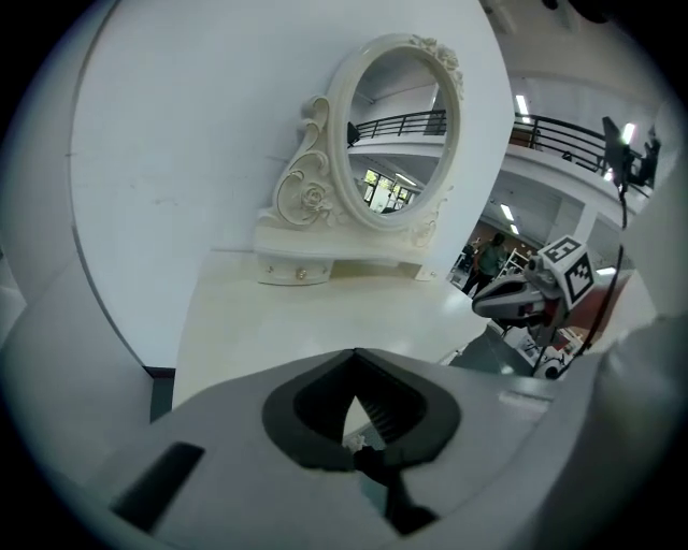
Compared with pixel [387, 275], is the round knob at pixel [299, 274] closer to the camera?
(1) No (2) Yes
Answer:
2
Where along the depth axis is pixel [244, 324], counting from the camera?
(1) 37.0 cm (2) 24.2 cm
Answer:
2
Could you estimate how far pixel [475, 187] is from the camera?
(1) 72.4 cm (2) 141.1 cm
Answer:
1
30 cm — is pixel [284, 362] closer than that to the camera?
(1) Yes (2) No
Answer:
1
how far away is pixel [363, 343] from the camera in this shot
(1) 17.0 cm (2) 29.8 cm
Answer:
2
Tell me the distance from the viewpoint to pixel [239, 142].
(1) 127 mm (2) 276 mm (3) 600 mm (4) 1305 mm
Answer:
2
